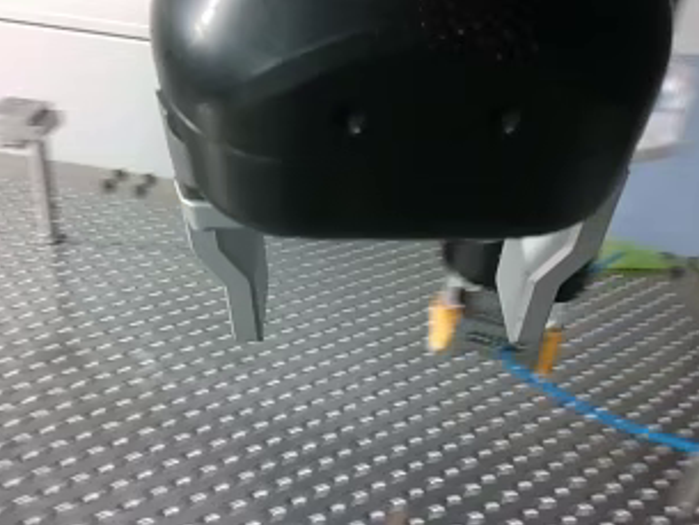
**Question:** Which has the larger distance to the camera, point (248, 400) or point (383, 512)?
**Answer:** point (248, 400)

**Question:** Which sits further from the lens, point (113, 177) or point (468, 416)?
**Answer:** point (113, 177)

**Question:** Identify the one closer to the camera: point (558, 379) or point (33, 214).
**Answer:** point (558, 379)

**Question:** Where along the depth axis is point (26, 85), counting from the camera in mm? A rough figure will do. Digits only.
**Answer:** 1125

